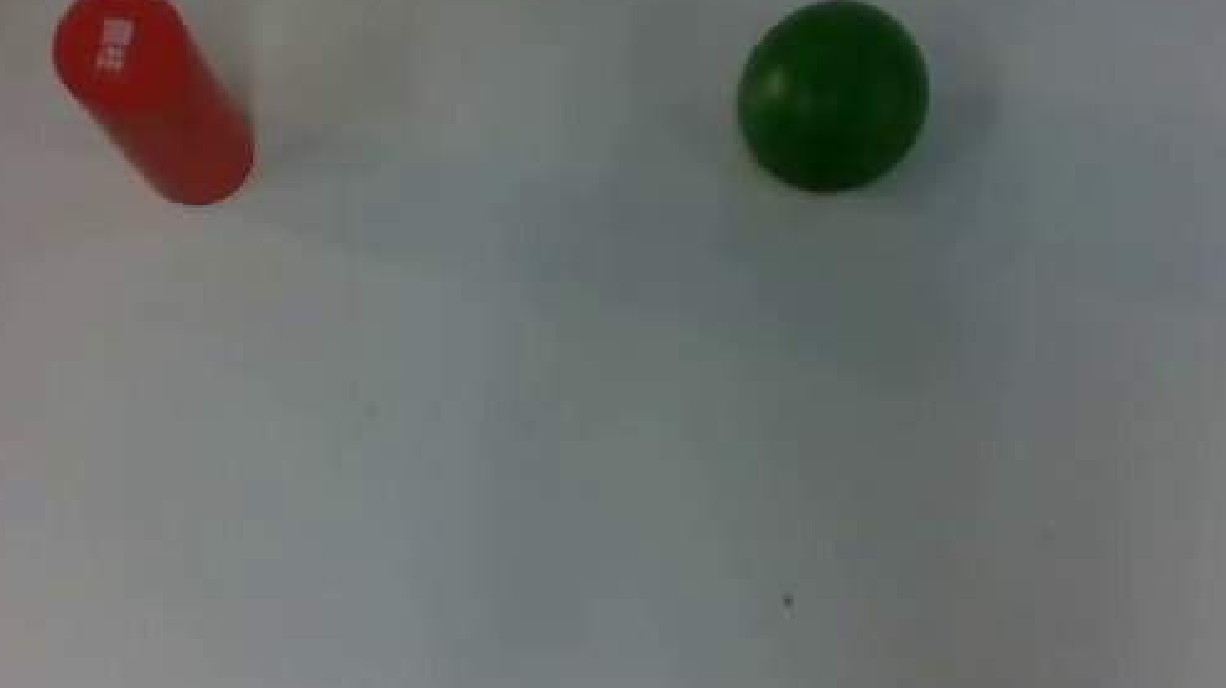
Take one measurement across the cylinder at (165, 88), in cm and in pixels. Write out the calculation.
Actual size ≈ 2.7 cm
Endpoints: (105, 129), (206, 62)
Size in pixels = √((206 - 105)² + (129 - 62)²) = 121 px
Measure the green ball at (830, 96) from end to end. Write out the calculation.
Actual size ≈ 4.4 cm
Endpoints: (736, 96), (927, 96)
Size in pixels = 927 - 736 = 191 px
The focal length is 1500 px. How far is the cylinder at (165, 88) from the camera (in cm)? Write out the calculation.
Distance from the camera = focal length × actual size / size in pixels = 1500 × 2.7 / 121 = 33.5 cm
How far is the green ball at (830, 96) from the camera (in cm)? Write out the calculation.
Distance from the camera = focal length × actual size / size in pixels = 1500 × 4.4 / 191 = 34.6 cm
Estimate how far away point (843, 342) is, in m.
0.37
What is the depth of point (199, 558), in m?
0.37
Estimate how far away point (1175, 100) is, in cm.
37.9
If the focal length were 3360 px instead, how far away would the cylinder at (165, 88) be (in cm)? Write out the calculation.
Distance from the camera = focal length × actual size / size in pixels = 3360 × 2.7 / 121 = 75.0 cm
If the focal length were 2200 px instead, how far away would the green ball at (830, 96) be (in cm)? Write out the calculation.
Distance from the camera = focal length × actual size / size in pixels = 2200 × 4.4 / 191 = 50.7 cm
